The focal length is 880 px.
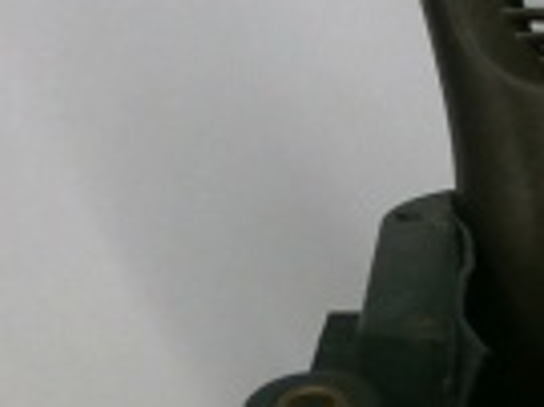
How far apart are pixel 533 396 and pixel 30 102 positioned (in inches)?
6.80

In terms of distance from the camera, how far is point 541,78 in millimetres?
74

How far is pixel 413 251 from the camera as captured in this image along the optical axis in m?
0.076

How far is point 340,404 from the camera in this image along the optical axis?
0.063 metres

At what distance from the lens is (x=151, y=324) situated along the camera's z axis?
0.642ft

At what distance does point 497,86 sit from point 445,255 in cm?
1.6

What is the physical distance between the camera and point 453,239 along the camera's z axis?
3.05 inches

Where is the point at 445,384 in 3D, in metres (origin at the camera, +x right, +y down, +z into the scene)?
(0.013, 0.014, 0.064)

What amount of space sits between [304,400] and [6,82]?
7.09 inches

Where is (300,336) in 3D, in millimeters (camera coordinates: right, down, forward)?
(7, 28, 189)

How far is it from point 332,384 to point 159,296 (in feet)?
0.445

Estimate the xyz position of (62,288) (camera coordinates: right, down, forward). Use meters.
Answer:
(-0.043, 0.018, 0.203)

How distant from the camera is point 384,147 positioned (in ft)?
0.672

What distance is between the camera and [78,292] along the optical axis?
202 mm

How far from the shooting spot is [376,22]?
0.721 feet

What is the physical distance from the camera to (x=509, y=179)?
0.246 feet
